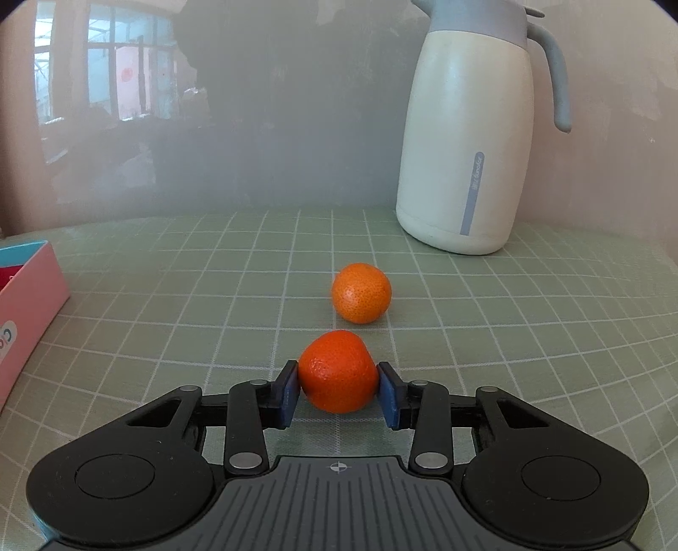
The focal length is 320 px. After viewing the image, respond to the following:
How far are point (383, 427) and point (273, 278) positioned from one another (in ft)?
0.490

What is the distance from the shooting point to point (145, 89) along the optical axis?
289 mm

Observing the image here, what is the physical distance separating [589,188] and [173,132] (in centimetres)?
60.6

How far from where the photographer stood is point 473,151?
0.761ft

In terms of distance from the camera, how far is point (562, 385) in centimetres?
16.4

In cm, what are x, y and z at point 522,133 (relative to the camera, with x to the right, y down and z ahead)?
(16.7, -14.4, 22.5)

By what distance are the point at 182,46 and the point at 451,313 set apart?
421 millimetres

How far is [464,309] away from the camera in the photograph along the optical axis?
22.6 cm

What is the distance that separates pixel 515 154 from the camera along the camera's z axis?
0.233 meters

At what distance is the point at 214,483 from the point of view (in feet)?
0.171

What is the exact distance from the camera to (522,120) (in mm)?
218

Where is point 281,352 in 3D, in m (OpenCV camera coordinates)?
(-0.035, 0.036, 0.189)

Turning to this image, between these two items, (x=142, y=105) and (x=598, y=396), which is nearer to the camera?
(x=598, y=396)

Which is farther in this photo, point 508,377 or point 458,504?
point 508,377

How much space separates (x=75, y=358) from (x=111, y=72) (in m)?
0.380

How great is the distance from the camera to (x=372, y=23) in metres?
0.262

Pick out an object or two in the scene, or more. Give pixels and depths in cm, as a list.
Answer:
- deep orange tangerine [337, 371]: 12.6 cm
- green checked tablecloth [169, 322]: 20.4 cm
